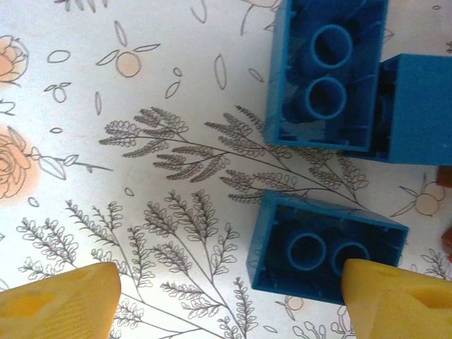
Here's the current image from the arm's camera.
end effector tip to the blue brick near (413, 112) distance (cm)	7.5
the blue lego near (327, 49) from gripper fingertips (cm)	8.4
